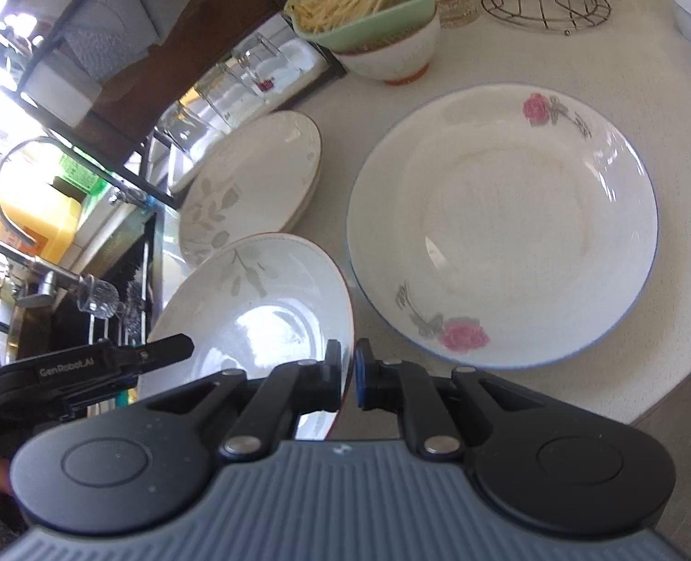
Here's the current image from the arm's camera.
Operator: Farther one, the spot at pixel (86, 264) or the leaf-patterned bowl seen at (252, 313)?
Robot: the spot at pixel (86, 264)
Operator: Farther one, the spot at pixel (172, 155) or the spot at pixel (585, 32)?
Robot: the spot at pixel (172, 155)
Operator: Farther one, the spot at pixel (97, 356) or the spot at pixel (243, 62)?
Robot: the spot at pixel (243, 62)
Operator: Farther one, the spot at pixel (512, 182) or the spot at pixel (363, 127)?
Robot: the spot at pixel (363, 127)
Operator: how far is it the spot at pixel (172, 155) to the leaf-patterned bowl seen at (252, 313)
Measure in inches.
Robot: 15.9 in
